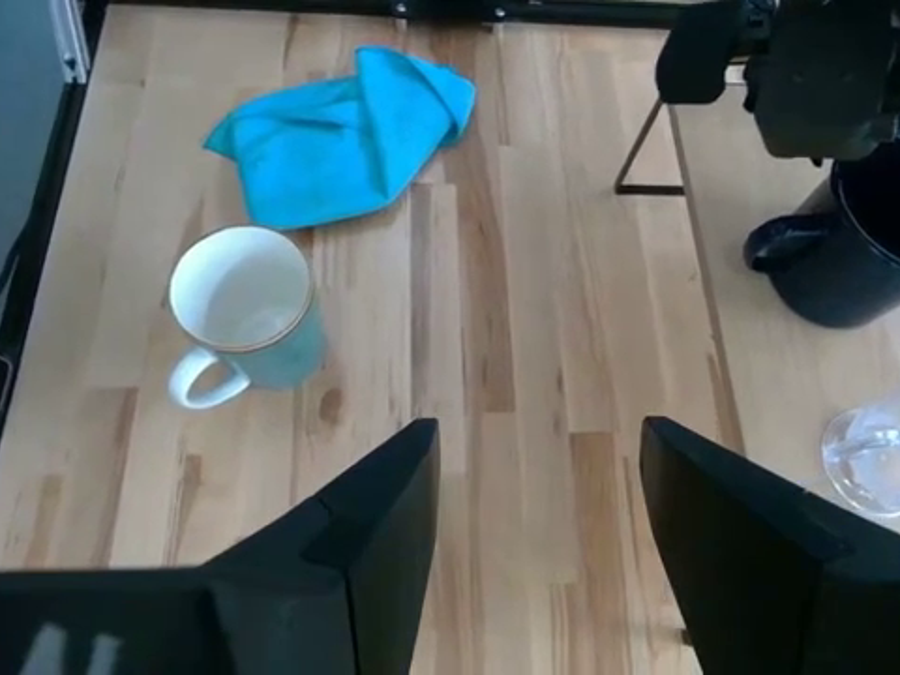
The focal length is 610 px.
distance from camera to the black mug near (893, 231) (cm): 39
nearer item, the handle near (784, 237) vs the teal cloth near (330, 141): handle
length (the teal cloth near (330, 141)) (cm): 25
